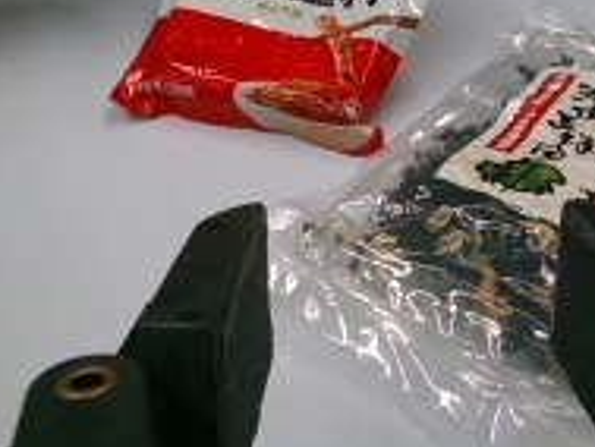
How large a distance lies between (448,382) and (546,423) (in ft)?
0.113

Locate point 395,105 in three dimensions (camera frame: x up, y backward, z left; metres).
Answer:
(0.063, -0.362, -0.053)

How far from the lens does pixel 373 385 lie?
0.243m

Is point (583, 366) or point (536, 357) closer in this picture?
point (583, 366)

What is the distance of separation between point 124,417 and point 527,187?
0.236 metres

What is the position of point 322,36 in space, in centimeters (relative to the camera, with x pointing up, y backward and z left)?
(9.8, -35.6, -1.4)

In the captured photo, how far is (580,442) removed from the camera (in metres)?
0.211

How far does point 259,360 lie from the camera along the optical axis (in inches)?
3.61

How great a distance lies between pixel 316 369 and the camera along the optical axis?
251mm

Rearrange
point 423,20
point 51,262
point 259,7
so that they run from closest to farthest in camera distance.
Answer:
point 51,262
point 259,7
point 423,20

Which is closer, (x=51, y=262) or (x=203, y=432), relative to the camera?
(x=203, y=432)

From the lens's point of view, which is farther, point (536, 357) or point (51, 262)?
point (51, 262)

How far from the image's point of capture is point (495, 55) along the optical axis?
0.391 m

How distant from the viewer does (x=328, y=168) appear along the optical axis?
1.087 ft

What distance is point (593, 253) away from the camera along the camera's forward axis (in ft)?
0.279

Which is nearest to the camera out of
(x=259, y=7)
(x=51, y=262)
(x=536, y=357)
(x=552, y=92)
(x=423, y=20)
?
(x=536, y=357)

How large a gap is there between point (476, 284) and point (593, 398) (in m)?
0.163

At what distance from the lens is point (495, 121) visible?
1.036 ft

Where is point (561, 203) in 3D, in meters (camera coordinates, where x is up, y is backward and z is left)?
(0.008, -0.263, -0.105)

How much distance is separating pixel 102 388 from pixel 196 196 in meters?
0.259

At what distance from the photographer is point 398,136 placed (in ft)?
1.068

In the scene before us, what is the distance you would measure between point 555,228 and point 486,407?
0.248 ft

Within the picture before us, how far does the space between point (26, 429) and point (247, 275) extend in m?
0.030
